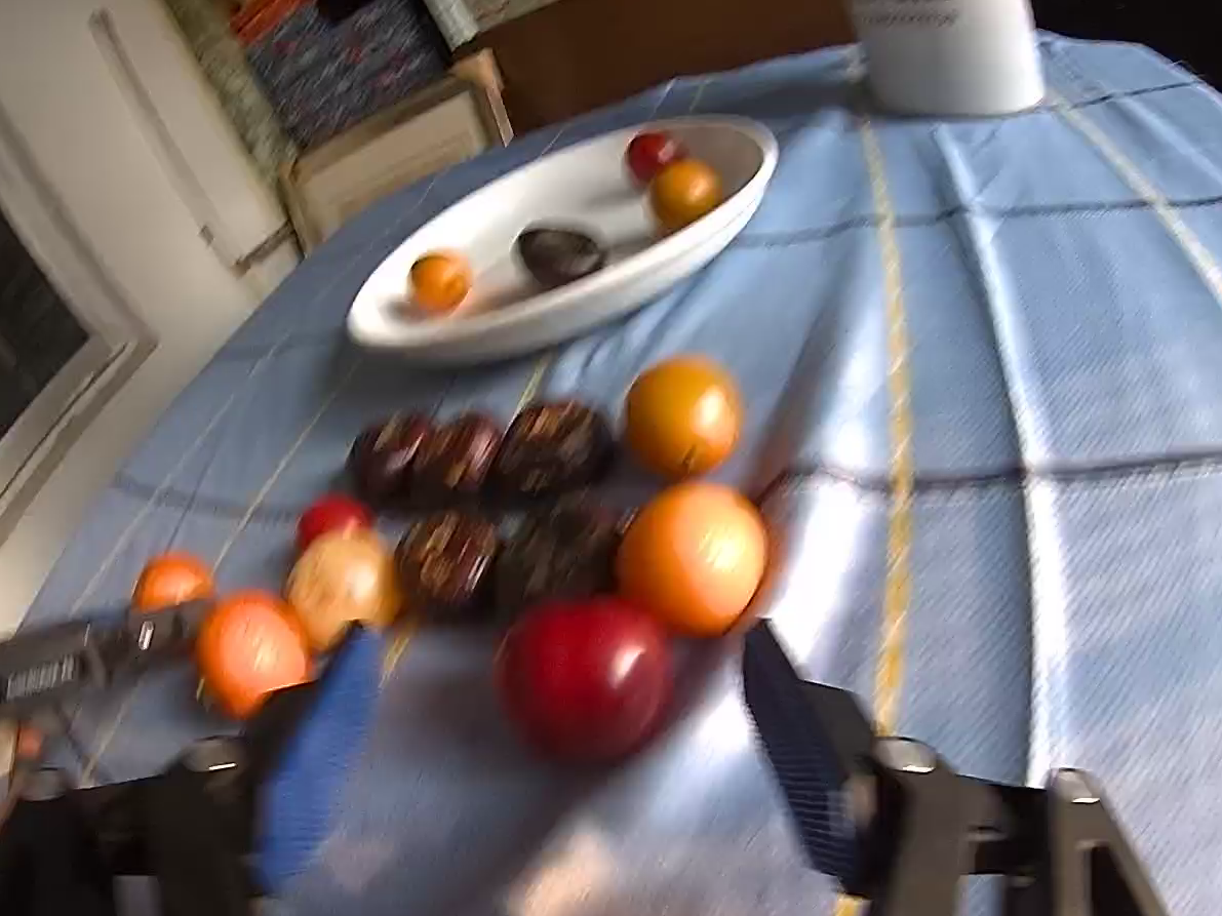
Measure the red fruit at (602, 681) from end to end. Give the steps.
Real size ~ 3.9 cm
Endpoints: (500, 691), (675, 675)
Apparent size = sqrt((675 - 500)**2 + (691 - 675)**2) = 176 px
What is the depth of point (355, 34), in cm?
121.2
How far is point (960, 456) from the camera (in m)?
0.159
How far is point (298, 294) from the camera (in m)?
0.583
